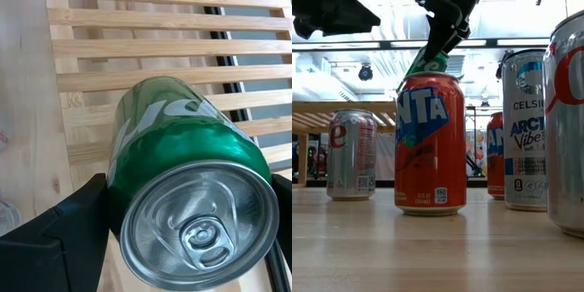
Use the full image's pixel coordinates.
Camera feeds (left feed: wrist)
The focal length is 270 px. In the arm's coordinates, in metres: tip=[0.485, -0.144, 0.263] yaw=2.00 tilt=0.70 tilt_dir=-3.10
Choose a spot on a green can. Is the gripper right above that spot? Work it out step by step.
Green can: at (182, 163)
Going straight down, the gripper lands at: (198, 188)
Error right in the picture ≈ -0.018 m
Error up in the picture ≈ 0.003 m
Picture right, in the arm's axes = (cos(yaw), sin(yaw)) = (cos(2.00), sin(2.00)) = (-0.416, 0.909)
Picture up, in the arm's axes = (-sin(yaw), cos(yaw)) = (-0.909, -0.416)
Move = error right * picture right + error up * picture up = -0.018 * (-0.416, 0.909) + 0.003 * (-0.909, -0.416) = (0.005, -0.018) m
Goal = tip + move = (0.485, -0.144) + (0.005, -0.018) = (0.490, -0.162) m
Distance to move = sqrt(0.005^2 + (-0.018)^2) = 0.019 m
Lined up (within 0.02 m)? 0.019 < 0.02, so yes
